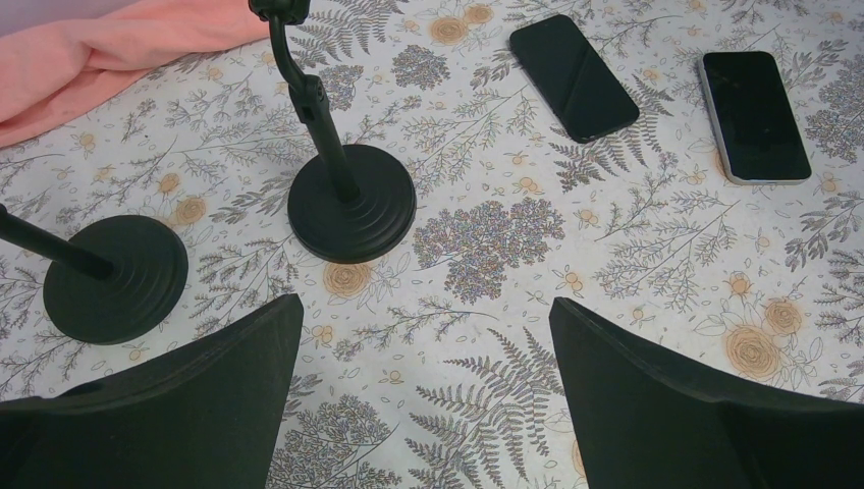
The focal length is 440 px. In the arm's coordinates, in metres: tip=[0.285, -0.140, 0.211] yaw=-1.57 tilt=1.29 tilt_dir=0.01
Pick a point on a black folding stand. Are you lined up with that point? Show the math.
Black folding stand: at (352, 199)
Going straight down, the gripper lands at: (438, 380)
Error right in the picture: about -0.073 m
Error up in the picture: about 0.144 m
Picture right, in the arm's axes = (cos(yaw), sin(yaw)) = (cos(-1.57), sin(-1.57)) = (0.001, -1.000)
Picture up, in the arm's axes = (-sin(yaw), cos(yaw)) = (1.000, 0.001)
Move = error right * picture right + error up * picture up = -0.073 * (0.001, -1.000) + 0.144 * (1.000, 0.001) = (0.144, 0.073) m
New position = tip + move = (0.285, -0.140) + (0.144, 0.073) = (0.429, -0.067) m
Length of the move = sqrt(0.144^2 + 0.073^2) = 0.161 m
Lined up (within 0.02 m)? 0.161 >= 0.02, so no
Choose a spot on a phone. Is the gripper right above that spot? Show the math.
Phone: at (583, 92)
Going straight down, the gripper lands at: (438, 380)
Error right in the picture: about 0.140 m
Error up in the picture: about 0.268 m
Picture right, in the arm's axes = (cos(yaw), sin(yaw)) = (cos(-1.57), sin(-1.57)) = (0.001, -1.000)
Picture up, in the arm's axes = (-sin(yaw), cos(yaw)) = (1.000, 0.001)
Move = error right * picture right + error up * picture up = 0.140 * (0.001, -1.000) + 0.268 * (1.000, 0.001) = (0.268, -0.140) m
New position = tip + move = (0.285, -0.140) + (0.268, -0.140) = (0.553, -0.280) m
Length of the move = sqrt(0.268^2 + (-0.140)^2) = 0.302 m
Lined up (within 0.02 m)? 0.302 >= 0.02, so no
